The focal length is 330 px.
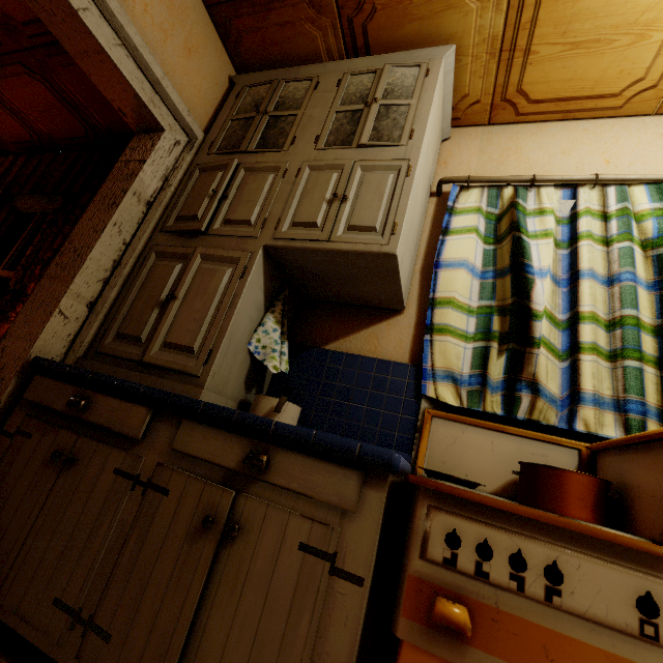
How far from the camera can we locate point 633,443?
3.25ft

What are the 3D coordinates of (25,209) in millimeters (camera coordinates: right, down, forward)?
(-2990, -1189, 3238)

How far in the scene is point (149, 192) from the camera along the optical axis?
1765 millimetres

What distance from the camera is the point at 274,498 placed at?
0.91 meters

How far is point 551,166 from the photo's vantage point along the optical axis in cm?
187

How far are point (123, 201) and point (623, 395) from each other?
2.36m

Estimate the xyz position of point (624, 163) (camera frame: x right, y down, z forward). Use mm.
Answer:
(1554, -894, 1761)

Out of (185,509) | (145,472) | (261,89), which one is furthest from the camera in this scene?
(261,89)

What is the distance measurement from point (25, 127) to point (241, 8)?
2958 millimetres

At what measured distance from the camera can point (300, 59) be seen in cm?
205

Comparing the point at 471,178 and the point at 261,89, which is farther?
the point at 261,89

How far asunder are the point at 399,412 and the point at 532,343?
25.1 inches

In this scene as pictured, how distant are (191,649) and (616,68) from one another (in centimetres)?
291

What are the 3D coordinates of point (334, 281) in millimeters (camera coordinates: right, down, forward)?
(13, -248, 1638)

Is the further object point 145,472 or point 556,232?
point 556,232

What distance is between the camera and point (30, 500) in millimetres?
1101

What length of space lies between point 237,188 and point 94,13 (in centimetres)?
85

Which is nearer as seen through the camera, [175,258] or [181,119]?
[175,258]

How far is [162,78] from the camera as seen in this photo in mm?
1692

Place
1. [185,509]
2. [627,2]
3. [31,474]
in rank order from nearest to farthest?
[185,509] < [31,474] < [627,2]

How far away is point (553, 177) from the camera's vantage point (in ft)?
5.57

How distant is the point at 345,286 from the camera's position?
65.2 inches

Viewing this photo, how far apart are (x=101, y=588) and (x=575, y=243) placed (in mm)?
2240
